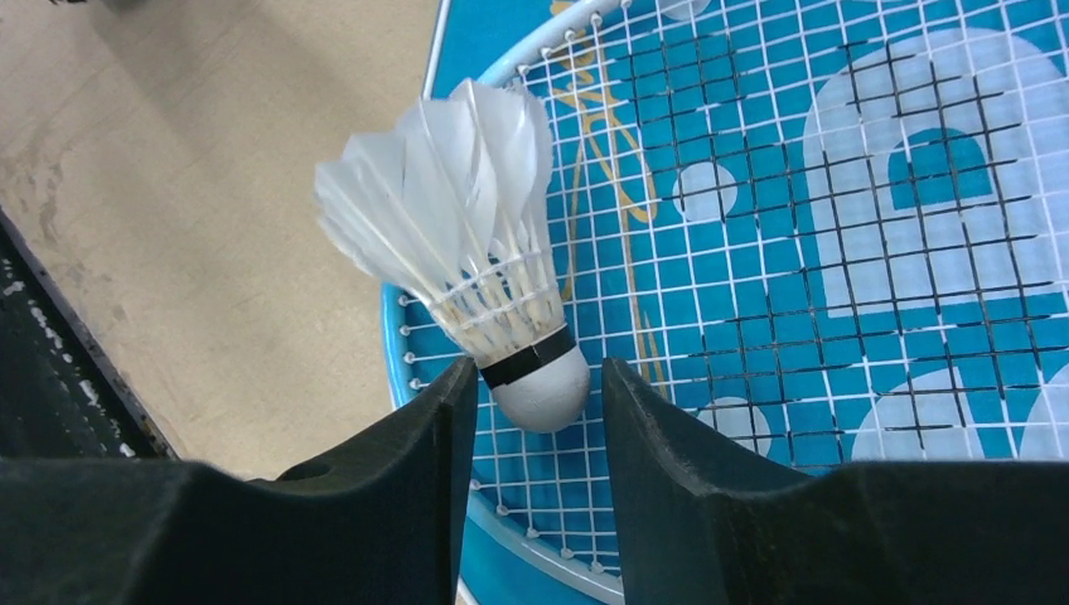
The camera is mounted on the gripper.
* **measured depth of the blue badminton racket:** 147 mm
